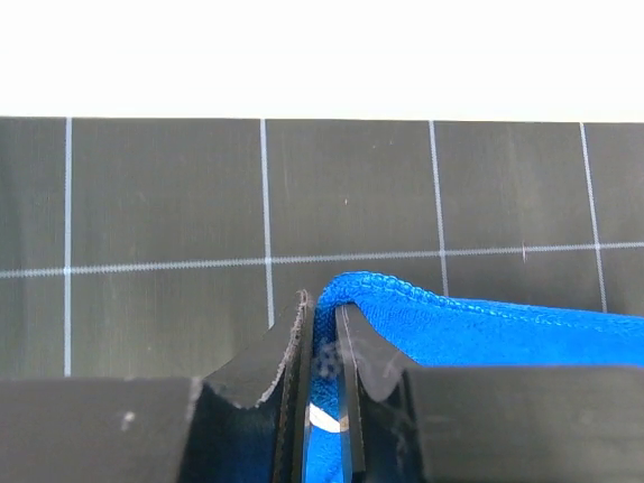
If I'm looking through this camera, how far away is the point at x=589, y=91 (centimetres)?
Estimated at 29.8 centimetres.
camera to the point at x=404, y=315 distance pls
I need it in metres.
Close to 0.160 metres.
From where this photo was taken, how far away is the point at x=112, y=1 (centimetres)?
Somewhere near 25.6 centimetres.
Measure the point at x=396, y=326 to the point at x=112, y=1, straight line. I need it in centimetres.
Around 24.3 centimetres, point to point.
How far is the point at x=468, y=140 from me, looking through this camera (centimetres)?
That's 27.8 centimetres.
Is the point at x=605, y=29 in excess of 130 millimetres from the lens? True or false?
true
